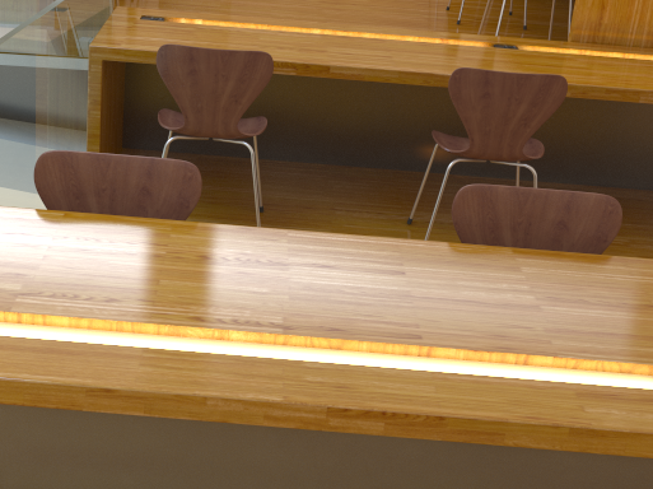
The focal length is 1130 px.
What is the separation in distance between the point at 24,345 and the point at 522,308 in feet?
3.16

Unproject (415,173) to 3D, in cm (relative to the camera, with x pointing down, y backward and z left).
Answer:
(-30, -493, -38)

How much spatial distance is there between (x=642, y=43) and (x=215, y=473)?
3547 millimetres

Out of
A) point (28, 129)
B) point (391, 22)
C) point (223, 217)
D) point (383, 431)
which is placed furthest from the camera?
point (391, 22)

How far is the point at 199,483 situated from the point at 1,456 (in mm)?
333

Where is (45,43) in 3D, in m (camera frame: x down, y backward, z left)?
(-0.66, -3.64, 0.92)

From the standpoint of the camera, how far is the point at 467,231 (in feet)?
8.74

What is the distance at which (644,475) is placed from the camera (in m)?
1.90

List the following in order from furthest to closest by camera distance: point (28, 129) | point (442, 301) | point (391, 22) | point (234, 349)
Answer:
point (391, 22)
point (28, 129)
point (442, 301)
point (234, 349)

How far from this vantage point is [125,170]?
259cm

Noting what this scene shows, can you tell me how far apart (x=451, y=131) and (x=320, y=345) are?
2984mm

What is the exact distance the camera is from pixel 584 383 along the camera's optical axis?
6.50 feet

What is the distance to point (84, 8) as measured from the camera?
415 cm

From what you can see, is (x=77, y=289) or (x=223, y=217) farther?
(x=223, y=217)

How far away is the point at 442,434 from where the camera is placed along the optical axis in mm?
1840

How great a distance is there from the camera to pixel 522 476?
74.4 inches

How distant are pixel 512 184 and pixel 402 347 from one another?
2.99m

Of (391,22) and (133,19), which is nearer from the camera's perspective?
(133,19)

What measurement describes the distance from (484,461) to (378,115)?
123 inches

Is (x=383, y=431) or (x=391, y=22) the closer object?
(x=383, y=431)

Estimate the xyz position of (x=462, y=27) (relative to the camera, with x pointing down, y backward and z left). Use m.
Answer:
(-1.16, -6.14, -0.72)

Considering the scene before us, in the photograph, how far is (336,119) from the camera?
4853 millimetres

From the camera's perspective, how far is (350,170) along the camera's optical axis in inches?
193
